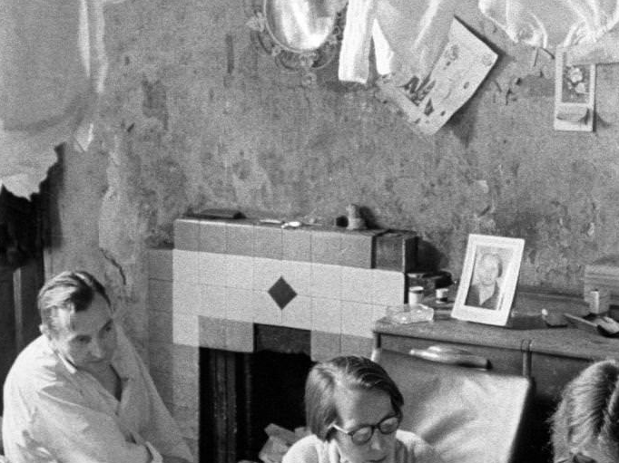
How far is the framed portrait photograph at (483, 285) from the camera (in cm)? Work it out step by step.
Endpoints: (498, 235), (479, 322)
Physical size ≈ 31.1 cm
Apparent size = √((498 - 479)² + (322 - 235)²) = 89 px
Focal length ≈ 1300 px
Distance from the camera = focal length × physical size / apparent size = 1300 × 31.1 / 89 = 454.3 cm
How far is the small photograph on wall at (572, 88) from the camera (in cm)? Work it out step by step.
Endpoints: (561, 54), (559, 131)
Physical size ≈ 28.2 cm
Apparent size = √((561 - 559)² + (131 - 54)²) = 77 px
Distance from the camera = focal length × physical size / apparent size = 1300 × 28.2 / 77 = 476.1 cm
